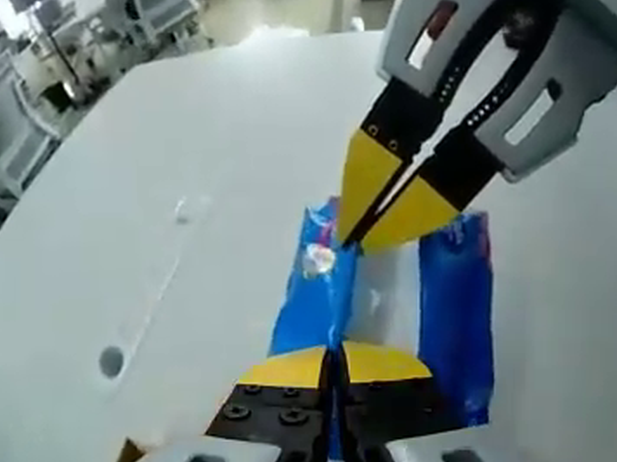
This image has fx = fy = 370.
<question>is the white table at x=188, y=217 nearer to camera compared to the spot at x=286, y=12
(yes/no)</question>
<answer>yes</answer>
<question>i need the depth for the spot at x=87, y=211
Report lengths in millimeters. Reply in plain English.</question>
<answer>The spot at x=87, y=211 lies at roughly 559 mm from the camera.</answer>
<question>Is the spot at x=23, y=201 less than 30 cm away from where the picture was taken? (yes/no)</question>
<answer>no</answer>
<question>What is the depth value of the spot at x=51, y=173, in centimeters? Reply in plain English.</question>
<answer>In this image, the depth of the spot at x=51, y=173 is roughly 70.1 cm.</answer>
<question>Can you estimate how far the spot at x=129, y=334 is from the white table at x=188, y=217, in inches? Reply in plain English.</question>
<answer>Going straight from the white table at x=188, y=217 to the spot at x=129, y=334 covers 6.9 in.</answer>
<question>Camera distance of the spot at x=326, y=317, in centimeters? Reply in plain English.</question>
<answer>The depth of the spot at x=326, y=317 is 13.4 cm.</answer>
